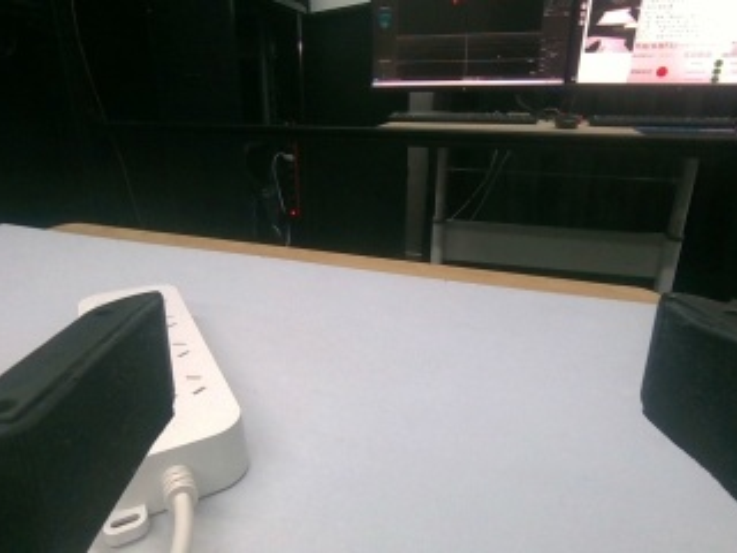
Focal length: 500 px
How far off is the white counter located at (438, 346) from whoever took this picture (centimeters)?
The depth is 37 centimeters.
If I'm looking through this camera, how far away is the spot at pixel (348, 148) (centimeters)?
The spot at pixel (348, 148) sits about 216 centimeters away.
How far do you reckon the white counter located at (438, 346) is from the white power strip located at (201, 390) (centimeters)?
Roughly 18 centimeters.
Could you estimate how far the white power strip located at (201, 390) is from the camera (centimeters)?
25 centimeters, roughly.
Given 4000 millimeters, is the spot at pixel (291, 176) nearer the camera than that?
yes
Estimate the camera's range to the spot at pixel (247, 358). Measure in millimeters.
Roughly 343 millimeters.
